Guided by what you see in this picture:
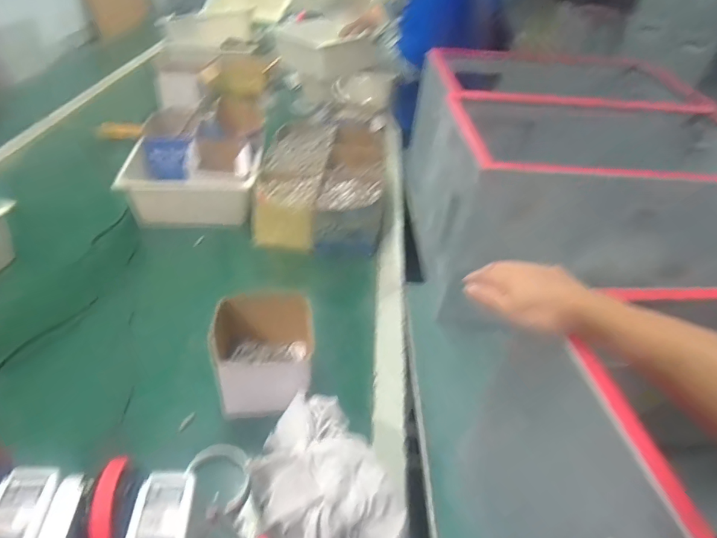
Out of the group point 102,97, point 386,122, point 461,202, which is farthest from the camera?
point 386,122

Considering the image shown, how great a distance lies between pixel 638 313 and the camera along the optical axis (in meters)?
0.371

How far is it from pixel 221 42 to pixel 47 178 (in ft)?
2.985

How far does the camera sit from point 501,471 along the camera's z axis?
0.598 metres

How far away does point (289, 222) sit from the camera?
3.052ft

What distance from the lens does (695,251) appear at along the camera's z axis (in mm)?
762

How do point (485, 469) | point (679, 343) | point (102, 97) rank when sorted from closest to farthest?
point (679, 343), point (485, 469), point (102, 97)

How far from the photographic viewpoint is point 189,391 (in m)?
0.702

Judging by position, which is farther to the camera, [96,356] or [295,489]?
[96,356]

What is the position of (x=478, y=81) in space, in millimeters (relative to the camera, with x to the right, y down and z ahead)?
(333, -525, 1333)

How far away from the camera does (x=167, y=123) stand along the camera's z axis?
116.4 cm

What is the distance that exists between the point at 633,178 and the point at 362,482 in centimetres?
56.8

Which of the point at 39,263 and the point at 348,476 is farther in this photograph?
the point at 39,263

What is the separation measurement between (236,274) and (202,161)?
0.903 ft

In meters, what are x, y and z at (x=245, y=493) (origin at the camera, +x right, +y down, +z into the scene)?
(-0.142, 0.278, 0.569)

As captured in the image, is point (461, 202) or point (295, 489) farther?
point (461, 202)

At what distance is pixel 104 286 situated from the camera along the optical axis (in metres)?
0.861

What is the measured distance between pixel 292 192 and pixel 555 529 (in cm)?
73.8

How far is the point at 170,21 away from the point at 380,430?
5.279 feet

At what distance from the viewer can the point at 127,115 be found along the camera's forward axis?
132.3 centimetres

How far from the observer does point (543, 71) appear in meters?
1.243

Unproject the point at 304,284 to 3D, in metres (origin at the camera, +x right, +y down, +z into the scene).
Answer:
(-0.112, 0.033, 0.953)

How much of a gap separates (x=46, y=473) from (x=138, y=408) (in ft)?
0.730
